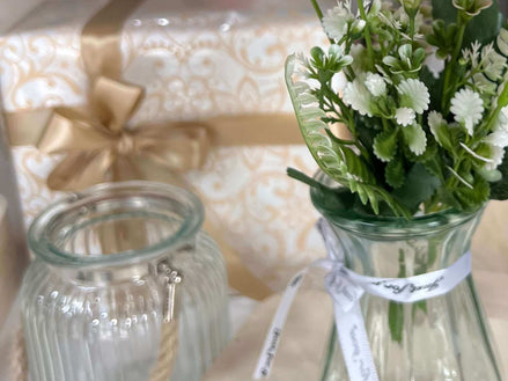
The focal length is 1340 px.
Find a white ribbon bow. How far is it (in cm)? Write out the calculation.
Location: (353, 322)
Edges: (265, 378), (466, 253)
Size in the image = sqrt((466 - 265)^2 + (378 - 253)^2) = 237 px
Actual size: about 11.3 cm
Distance = focal length * actual size / size in the image = 1340 * 11.3 / 237 = 63.9 cm
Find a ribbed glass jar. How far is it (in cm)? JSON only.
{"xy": [414, 363], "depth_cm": 65.4}
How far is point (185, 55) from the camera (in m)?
0.827
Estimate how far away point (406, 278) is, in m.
0.629
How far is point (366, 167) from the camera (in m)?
0.607
